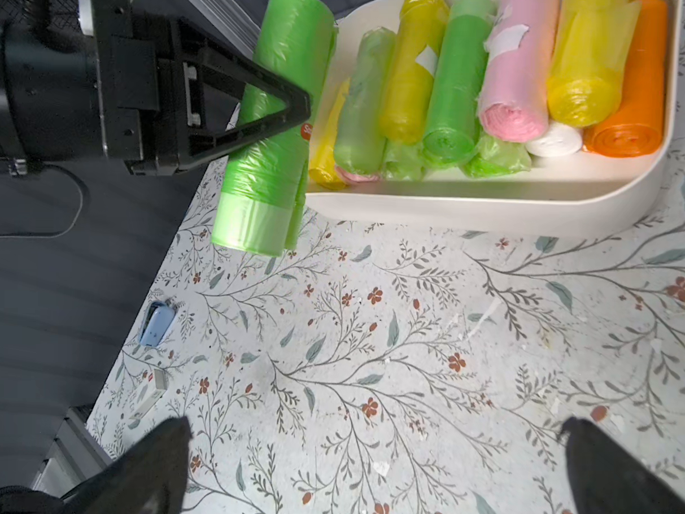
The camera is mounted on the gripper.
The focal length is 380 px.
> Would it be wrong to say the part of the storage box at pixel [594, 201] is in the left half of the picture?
yes
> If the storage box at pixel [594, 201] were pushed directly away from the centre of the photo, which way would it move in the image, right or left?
right
